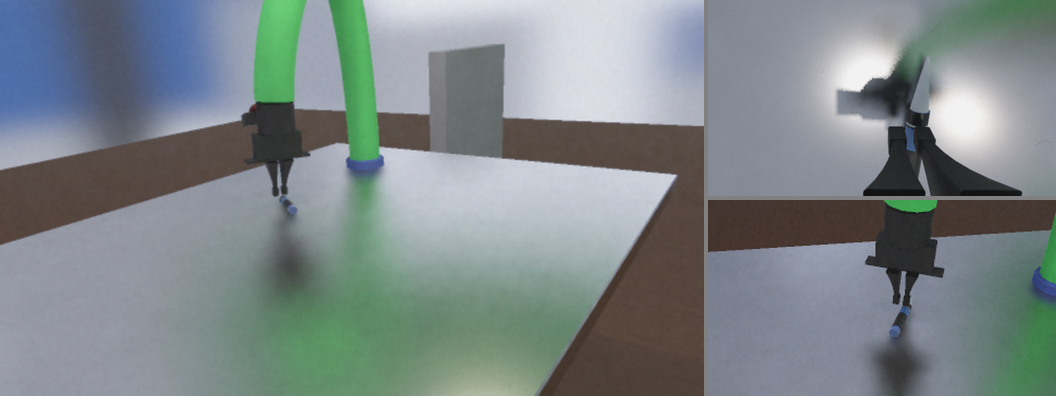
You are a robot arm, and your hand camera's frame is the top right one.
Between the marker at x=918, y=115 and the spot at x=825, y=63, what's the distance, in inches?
Best guess: 2.9in.
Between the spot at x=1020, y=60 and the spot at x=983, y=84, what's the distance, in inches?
Best guess: 1.1in.
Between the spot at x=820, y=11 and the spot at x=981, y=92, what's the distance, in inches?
Best guess: 4.9in.
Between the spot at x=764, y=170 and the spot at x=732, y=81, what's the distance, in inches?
Best guess: 2.9in.
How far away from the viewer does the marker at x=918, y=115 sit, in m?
About 0.137m from the camera.
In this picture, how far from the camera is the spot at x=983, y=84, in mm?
It's about 146mm away.
